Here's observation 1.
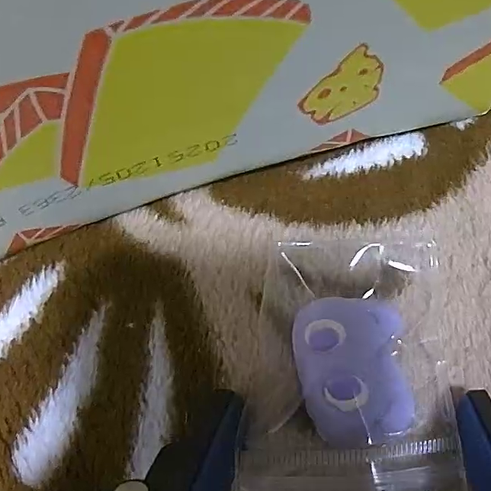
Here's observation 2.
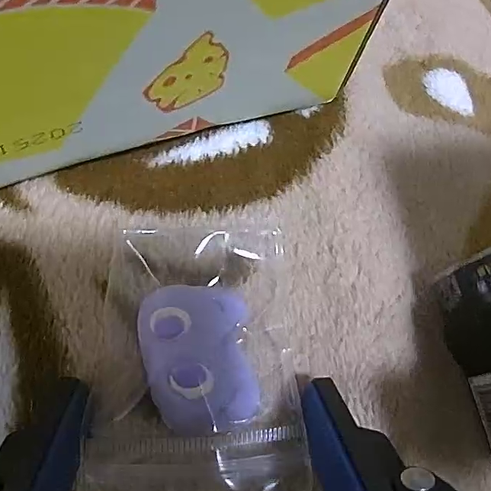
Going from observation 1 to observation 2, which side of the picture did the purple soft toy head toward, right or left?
Left
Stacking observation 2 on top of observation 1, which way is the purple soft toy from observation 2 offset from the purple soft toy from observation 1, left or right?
Left
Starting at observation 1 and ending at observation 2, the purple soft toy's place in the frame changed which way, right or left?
Left
